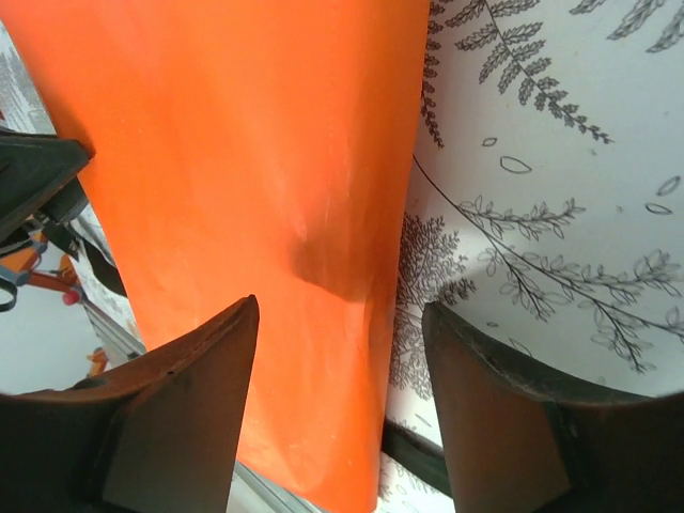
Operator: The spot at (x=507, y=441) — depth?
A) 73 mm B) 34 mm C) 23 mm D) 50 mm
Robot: A
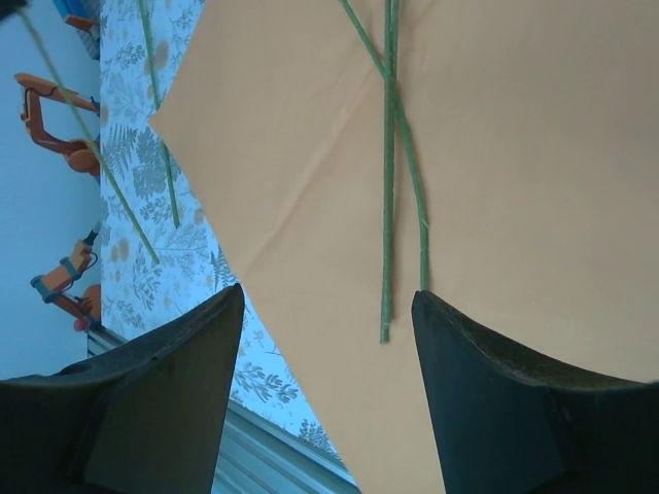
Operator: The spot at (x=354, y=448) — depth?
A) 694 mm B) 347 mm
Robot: B
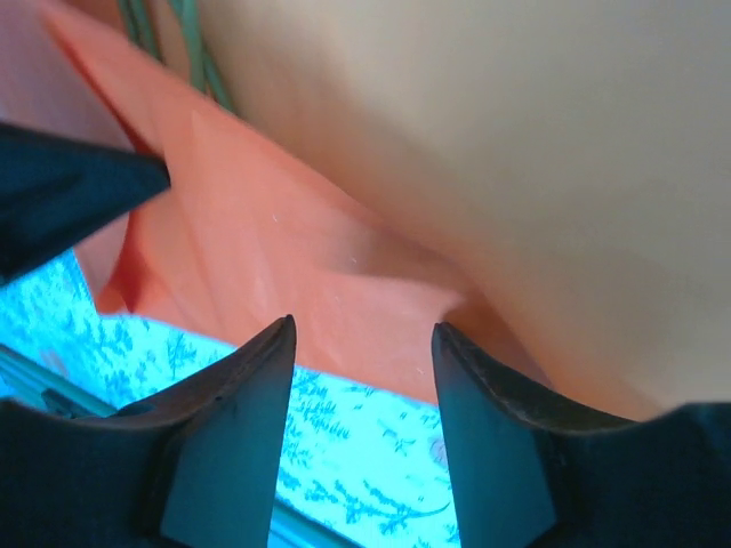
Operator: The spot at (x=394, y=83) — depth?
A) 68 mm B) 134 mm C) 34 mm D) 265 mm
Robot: B
